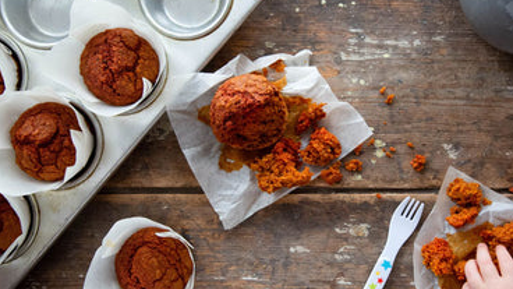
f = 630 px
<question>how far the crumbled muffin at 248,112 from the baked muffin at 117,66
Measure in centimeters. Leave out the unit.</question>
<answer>10.7</answer>
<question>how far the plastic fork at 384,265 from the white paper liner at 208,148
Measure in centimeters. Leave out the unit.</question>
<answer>18.0</answer>
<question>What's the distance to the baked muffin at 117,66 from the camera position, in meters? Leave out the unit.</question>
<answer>0.487</answer>
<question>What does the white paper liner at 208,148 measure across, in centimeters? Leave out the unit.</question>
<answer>13.6</answer>
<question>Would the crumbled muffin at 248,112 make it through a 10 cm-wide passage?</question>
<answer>Yes.</answer>
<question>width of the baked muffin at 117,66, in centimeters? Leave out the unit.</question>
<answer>6.0</answer>
